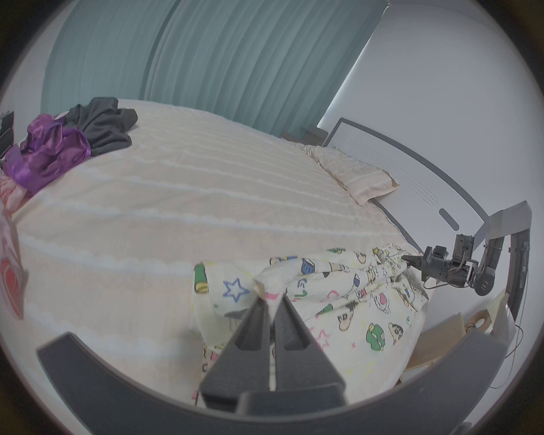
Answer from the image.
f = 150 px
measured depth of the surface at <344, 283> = 166 mm
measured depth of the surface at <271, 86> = 1089 mm
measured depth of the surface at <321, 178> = 676 mm
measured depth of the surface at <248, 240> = 208 mm
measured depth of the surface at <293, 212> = 319 mm
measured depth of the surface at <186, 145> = 348 mm
